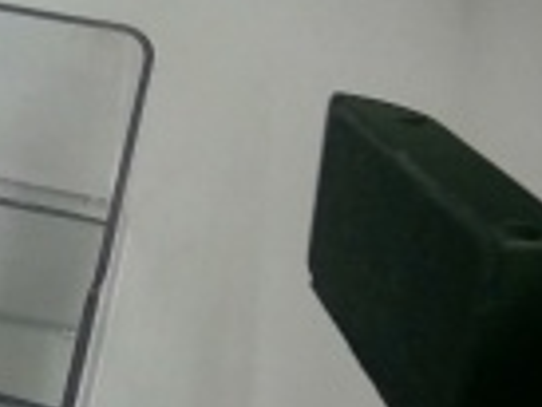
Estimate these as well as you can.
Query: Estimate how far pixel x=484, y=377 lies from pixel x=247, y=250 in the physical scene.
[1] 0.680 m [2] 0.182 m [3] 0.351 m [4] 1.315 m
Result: [2]
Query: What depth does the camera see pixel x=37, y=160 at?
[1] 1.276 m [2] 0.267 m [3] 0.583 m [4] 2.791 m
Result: [2]
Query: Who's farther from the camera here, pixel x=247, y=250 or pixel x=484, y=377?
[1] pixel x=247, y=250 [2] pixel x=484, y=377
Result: [1]
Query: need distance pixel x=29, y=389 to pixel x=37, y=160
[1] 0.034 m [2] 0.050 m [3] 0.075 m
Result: [3]
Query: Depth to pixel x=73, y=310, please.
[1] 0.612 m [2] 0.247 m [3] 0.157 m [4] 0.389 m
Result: [2]
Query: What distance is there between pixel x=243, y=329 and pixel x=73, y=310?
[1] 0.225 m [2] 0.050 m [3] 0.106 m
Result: [2]
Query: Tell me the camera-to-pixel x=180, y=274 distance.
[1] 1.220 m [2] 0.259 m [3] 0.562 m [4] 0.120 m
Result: [2]
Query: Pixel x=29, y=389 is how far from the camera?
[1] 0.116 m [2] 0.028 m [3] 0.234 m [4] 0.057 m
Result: [3]
